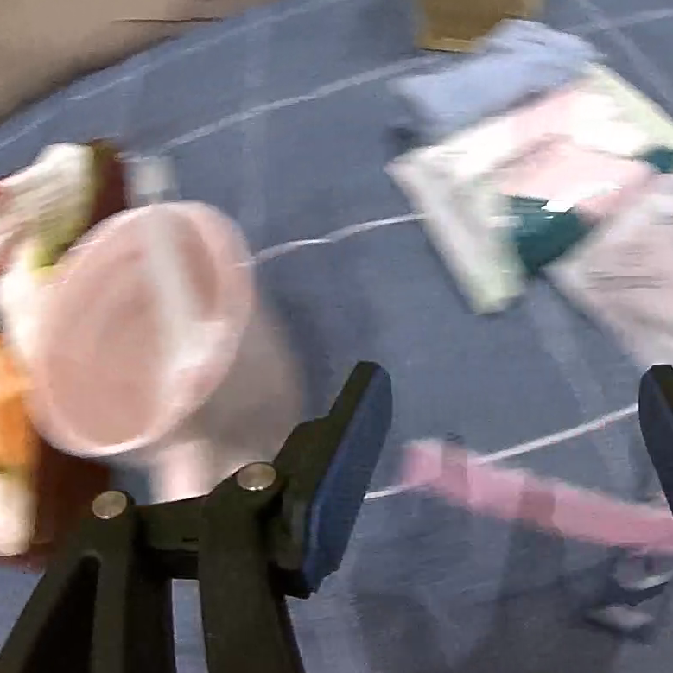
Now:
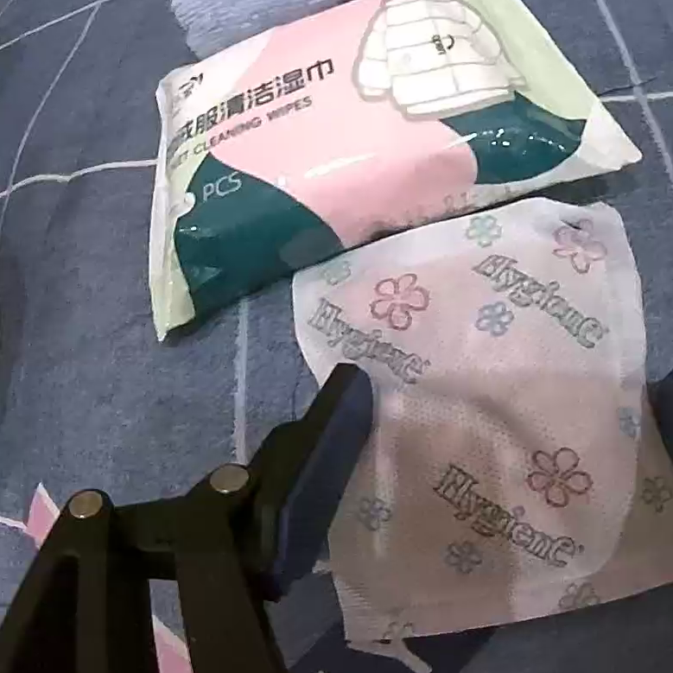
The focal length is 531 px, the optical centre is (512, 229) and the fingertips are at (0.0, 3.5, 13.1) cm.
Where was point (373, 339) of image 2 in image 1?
[630, 277]
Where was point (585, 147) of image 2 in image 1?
out of view
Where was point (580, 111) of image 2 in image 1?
out of view
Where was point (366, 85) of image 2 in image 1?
[583, 144]
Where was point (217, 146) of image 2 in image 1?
[505, 187]
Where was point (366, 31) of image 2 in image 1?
[569, 114]
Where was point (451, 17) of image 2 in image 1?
[616, 103]
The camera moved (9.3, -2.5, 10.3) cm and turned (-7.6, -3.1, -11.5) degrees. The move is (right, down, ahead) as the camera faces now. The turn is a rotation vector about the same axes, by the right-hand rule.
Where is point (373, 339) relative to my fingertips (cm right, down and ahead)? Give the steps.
In image 1: (630, 277)
Lens distortion: small
Corrected for the turn = (630, 277) rotated by (7.6, 3.1, 11.5) degrees = (655, 233)
Parallax in x = 655 − 373 = 282 px
Pixels from centre = 655 − 512 = 143 px
Depth = (focal length × move right − pixels from centre × move ahead) / parallax = (531 × 9.3 − 143 × 10.3) / 282 = (4938.3 − 1472.9) / 282 = 3465.4 / 282 = 12.3 cm
Right of the camera ≈ -3.4 cm
Down from the camera ≈ 2.7 cm
From the fingertips = (right, down, depth) − fingertips = (-3.4, 2.7, 12.3) − (0.0, 3.5, 13.1) = (-3.4, -0.8, -0.8) cm
Between the fingers? maybe
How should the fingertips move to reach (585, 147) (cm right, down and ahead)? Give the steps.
In image 1: out of view, so can't triangulate
Depth by eye ≈ 13.4 cm
Right of the camera = (x − centre x) × depth / focal length = (585 − 512) × 13.4 / 531 = 1.8 cm
Down from the camera = (y − centre y) × depth / focal length = (147 − 229) × 13.4 / 531 = -2.1 cm
From the fingertips = (right, down, depth) − fingertips = (1.8, -2.1, 13.4) − (0.0, 3.5, 13.1) = (1.8, -5.6, 0.3) cm
Between the fingers? no
